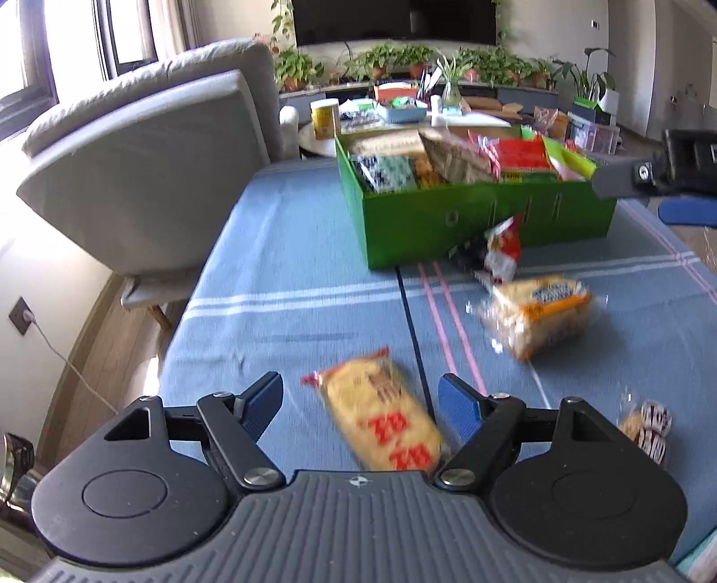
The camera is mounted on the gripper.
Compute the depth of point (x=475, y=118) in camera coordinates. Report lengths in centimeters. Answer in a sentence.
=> The estimated depth of point (x=475, y=118) from the camera is 106.9 cm.
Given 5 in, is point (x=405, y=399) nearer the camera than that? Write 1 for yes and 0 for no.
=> 0
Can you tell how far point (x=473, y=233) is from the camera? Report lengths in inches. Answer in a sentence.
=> Point (x=473, y=233) lies at roughly 10.5 in from the camera.
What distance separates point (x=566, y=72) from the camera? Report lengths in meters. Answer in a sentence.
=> The estimated depth of point (x=566, y=72) from the camera is 2.009 m.
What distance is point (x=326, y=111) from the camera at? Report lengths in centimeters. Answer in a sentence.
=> Point (x=326, y=111) appears at a camera distance of 86.4 cm.
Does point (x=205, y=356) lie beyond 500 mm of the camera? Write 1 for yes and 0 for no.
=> 0
